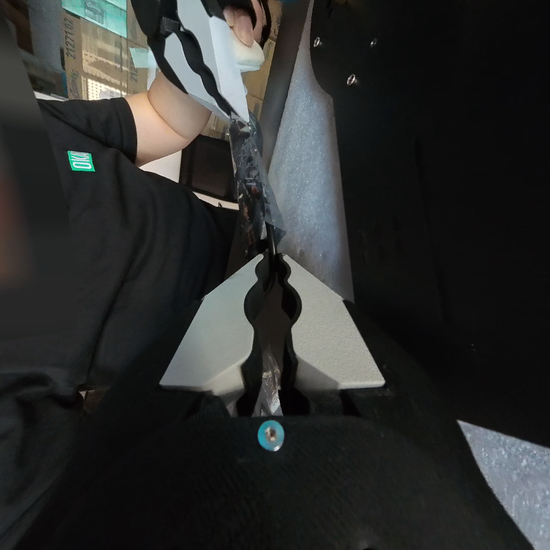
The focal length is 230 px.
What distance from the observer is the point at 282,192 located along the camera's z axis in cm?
19.2

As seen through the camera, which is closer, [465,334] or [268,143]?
[465,334]

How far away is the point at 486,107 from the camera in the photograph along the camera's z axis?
0.230 ft

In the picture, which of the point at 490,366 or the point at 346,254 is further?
the point at 346,254

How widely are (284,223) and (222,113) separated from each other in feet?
0.340

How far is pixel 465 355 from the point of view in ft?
0.236

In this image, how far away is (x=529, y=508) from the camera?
6.3cm

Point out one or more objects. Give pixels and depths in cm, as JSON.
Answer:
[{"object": "bag", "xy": [253, 184], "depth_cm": 16.0}, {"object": "green tag", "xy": [81, 161], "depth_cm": 30.1}]

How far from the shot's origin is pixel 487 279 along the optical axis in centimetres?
6.8

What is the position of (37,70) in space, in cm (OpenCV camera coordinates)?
(-301.3, -259.8, 292.9)

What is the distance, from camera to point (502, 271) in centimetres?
6.5

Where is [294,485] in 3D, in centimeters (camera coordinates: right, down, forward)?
(0.4, 3.9, 4.3)

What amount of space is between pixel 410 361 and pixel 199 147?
218.8cm

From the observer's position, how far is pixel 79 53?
2.096 m

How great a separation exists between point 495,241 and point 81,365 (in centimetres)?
36.9

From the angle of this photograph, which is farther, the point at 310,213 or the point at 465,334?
the point at 310,213

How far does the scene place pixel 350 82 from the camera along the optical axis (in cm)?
12.0

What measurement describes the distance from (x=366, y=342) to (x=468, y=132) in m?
0.075
